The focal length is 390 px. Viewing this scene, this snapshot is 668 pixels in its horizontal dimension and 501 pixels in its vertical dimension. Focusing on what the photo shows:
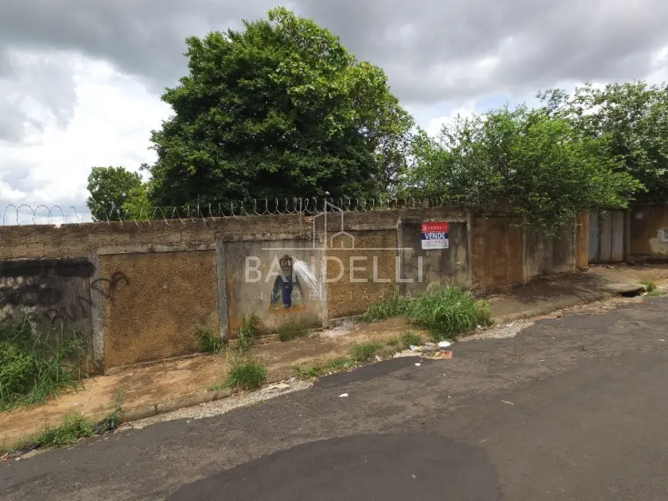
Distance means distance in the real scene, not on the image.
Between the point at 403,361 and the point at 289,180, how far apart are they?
269 inches

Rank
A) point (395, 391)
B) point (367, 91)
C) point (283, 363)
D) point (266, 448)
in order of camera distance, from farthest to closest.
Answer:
point (367, 91) → point (283, 363) → point (395, 391) → point (266, 448)

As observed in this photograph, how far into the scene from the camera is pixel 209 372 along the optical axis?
493 centimetres

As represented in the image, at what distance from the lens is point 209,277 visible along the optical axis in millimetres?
5562

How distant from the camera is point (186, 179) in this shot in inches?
417

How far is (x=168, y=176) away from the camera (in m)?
10.8

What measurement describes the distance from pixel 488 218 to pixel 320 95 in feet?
17.9

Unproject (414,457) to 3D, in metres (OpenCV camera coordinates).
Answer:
(0.59, 1.53, 2.88)

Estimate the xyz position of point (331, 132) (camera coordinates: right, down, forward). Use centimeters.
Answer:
(-6, -318, 1046)

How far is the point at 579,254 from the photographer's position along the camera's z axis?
1060cm

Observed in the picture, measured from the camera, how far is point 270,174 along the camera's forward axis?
10.7 meters

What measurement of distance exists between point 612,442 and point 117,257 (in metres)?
5.52

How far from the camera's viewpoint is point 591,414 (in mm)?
3387

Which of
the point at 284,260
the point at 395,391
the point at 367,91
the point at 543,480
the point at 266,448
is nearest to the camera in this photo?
the point at 543,480

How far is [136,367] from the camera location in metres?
5.16

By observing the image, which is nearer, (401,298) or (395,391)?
(395,391)

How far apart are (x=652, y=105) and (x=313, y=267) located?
11.3 meters

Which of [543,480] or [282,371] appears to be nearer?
[543,480]

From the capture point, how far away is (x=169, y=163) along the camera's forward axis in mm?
10344

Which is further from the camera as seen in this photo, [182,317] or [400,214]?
[400,214]

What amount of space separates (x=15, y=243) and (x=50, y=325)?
1065 millimetres

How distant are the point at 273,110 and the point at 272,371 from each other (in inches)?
300

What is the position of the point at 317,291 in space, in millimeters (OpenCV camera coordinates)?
(-277, 674, 6363)
